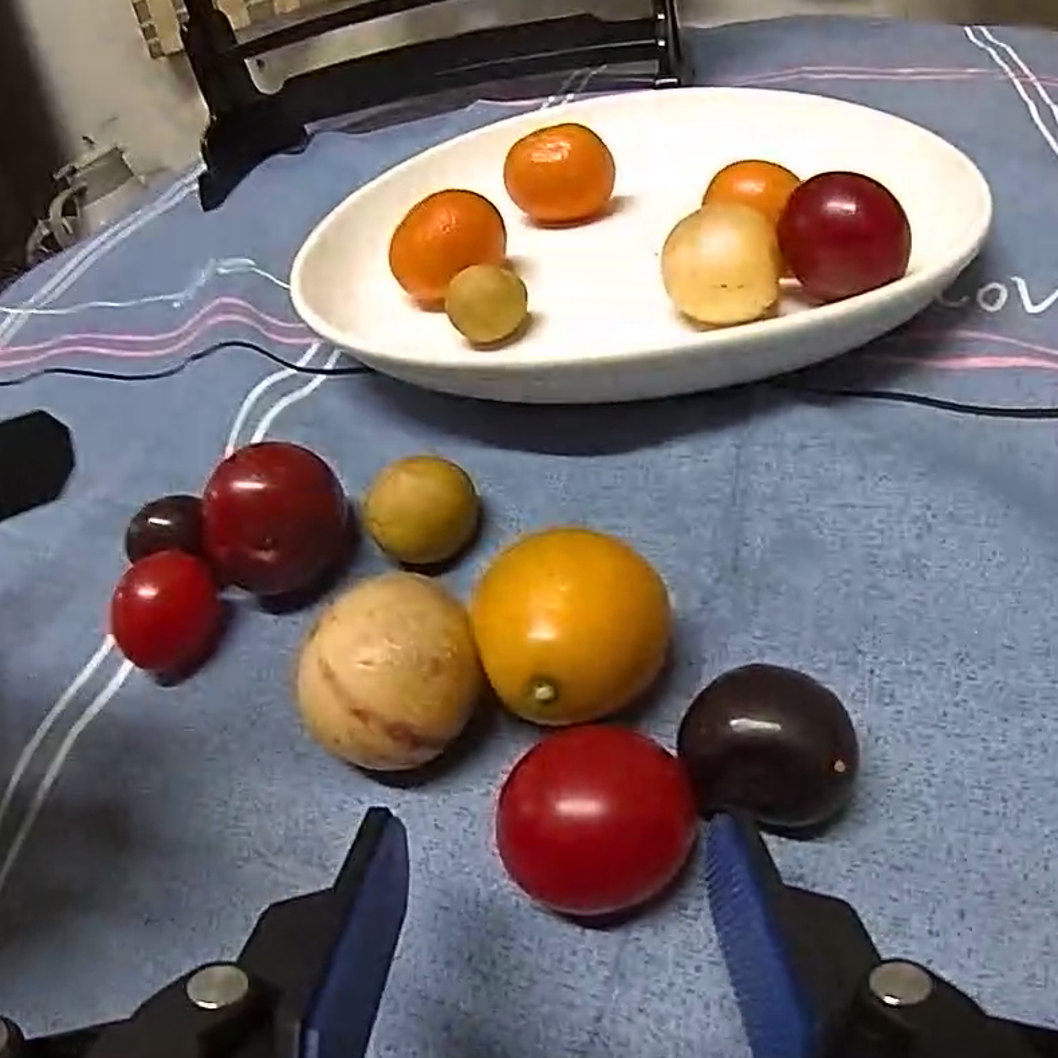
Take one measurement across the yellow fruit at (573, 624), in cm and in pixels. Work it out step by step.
Real span ≈ 3.5 cm
Opposite edges: (477, 642), (668, 607)
Span in pixels = sqrt((668 - 477)^2 + (642 - 607)^2) = 194 px
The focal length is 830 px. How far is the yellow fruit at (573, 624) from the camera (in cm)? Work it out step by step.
Depth = focal length * real span / span in pixels = 830 * 3.5 / 194 = 15.0 cm
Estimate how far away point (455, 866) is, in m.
0.15
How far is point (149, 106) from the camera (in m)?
1.20
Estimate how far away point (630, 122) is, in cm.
34.5
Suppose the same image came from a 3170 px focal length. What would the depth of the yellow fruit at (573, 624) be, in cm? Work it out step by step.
Depth = focal length * real span / span in pixels = 3170 * 3.5 / 194 = 57.2 cm
